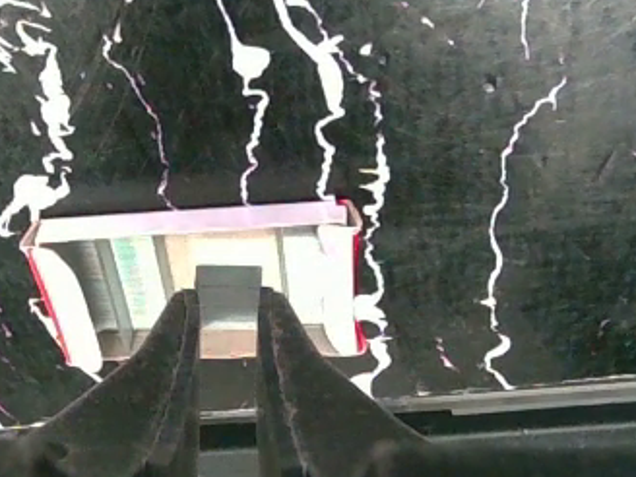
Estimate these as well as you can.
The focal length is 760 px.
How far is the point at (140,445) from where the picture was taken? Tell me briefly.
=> The point at (140,445) sits about 3.0 in away.
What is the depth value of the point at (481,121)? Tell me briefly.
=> The depth is 6.0 in.
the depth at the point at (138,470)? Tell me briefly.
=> Roughly 2.6 in from the viewpoint.
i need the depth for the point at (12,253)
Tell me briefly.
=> Its depth is about 6.7 in.
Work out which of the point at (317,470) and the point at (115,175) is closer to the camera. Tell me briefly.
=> The point at (317,470) sits closer.
